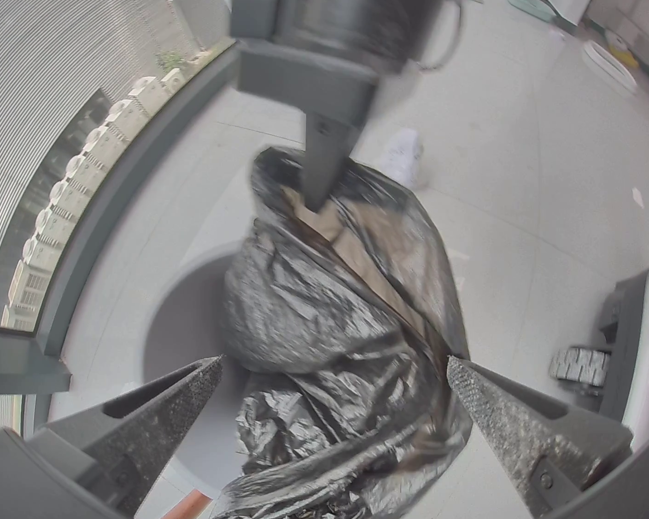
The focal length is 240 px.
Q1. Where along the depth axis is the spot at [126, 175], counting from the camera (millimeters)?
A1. 476mm

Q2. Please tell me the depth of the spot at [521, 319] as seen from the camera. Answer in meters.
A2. 0.371m

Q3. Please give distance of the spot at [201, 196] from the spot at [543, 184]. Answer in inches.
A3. 32.3in

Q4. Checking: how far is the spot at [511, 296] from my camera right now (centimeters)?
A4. 38.5cm

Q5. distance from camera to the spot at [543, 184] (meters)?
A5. 0.440m

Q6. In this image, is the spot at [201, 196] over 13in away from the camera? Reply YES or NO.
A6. YES

